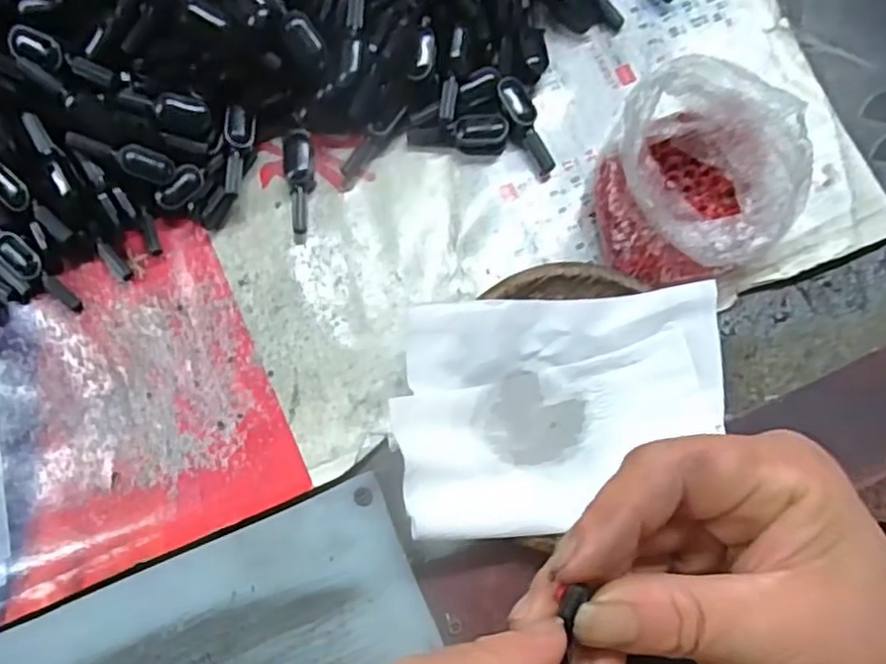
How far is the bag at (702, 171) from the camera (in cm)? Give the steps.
Edge pixels: (698, 55), (698, 281)
True size ≈ 9.3 cm
Size in the image = 281 − 55 = 226 px
Focal length ≈ 690 px
Distance = focal length × true size ÷ size in the image = 690 × 9.3 ÷ 226 = 28.4 cm
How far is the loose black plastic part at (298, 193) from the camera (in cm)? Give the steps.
Edge pixels: (297, 129), (300, 244)
True size ≈ 5.1 cm
Size in the image = √((300 − 297)² + (244 − 129)²) = 115 px
Distance = focal length × true size ÷ size in the image = 690 × 5.1 ÷ 115 = 30.6 cm
